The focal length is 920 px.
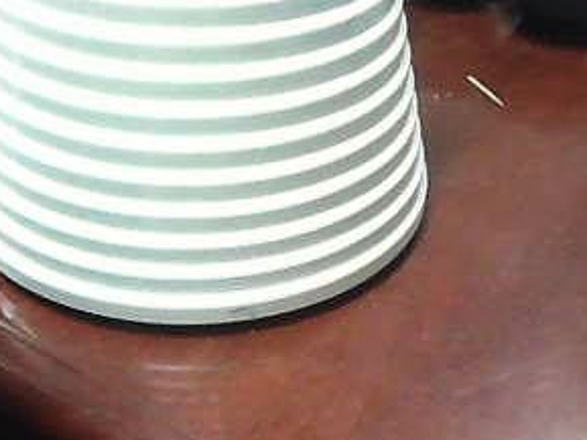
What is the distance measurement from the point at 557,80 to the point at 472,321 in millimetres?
190

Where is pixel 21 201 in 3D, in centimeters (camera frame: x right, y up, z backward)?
(-8.5, 0.6, -29.5)

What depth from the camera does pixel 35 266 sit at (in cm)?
30.1

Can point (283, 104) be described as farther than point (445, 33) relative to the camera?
No

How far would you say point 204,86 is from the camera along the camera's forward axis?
26.2cm

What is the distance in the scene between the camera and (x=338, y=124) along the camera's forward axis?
28.7 cm

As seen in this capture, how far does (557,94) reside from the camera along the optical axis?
432 millimetres

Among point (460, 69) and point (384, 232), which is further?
point (460, 69)

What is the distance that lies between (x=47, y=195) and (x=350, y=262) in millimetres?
98

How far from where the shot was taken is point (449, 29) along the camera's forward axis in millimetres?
494

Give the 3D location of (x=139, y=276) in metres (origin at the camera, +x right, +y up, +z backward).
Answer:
(-0.047, -0.017, -0.281)

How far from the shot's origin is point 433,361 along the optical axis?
0.932 feet

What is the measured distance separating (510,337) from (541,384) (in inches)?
0.84

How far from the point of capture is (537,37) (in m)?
0.49

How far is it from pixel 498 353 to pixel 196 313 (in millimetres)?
96

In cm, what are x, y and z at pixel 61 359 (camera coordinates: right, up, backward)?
(-7.0, -4.3, -28.2)

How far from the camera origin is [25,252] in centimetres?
30.2

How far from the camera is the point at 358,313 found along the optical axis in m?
0.30

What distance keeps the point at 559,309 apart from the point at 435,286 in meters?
0.04

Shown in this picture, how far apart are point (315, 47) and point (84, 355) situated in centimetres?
11.8

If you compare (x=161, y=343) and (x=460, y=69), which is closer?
(x=161, y=343)
